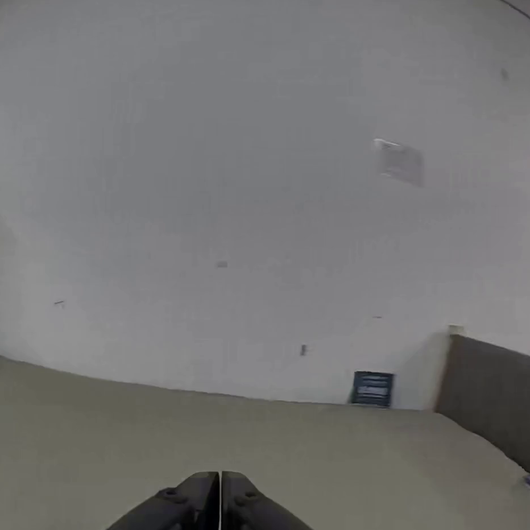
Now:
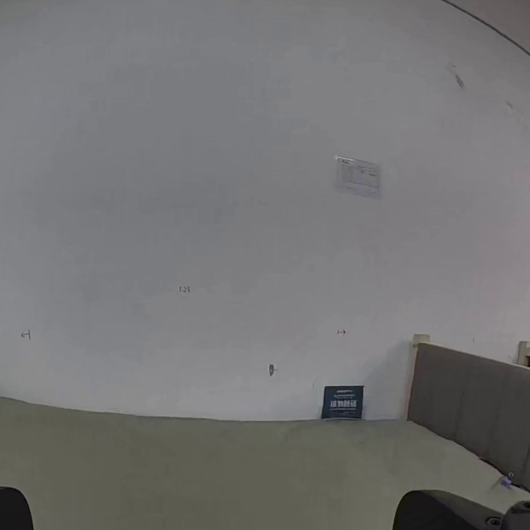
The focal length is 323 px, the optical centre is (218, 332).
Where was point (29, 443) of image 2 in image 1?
[57, 408]
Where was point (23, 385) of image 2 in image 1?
[54, 353]
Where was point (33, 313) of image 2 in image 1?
[69, 282]
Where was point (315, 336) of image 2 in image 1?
[349, 319]
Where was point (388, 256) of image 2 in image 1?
[427, 244]
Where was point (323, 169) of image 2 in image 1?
[364, 152]
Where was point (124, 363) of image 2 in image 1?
[156, 335]
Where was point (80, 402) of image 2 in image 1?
[110, 372]
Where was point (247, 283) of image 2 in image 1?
[284, 262]
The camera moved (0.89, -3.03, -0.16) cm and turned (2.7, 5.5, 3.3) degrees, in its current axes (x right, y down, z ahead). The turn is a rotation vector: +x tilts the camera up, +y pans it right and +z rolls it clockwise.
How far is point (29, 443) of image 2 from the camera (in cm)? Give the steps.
In image 1: (57, 408)
Lens distortion: too large to triangulate
Depth by eye: about 77.8 cm
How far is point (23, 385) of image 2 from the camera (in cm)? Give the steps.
In image 1: (54, 353)
Lens distortion: too large to triangulate
Depth by eye: about 114.6 cm
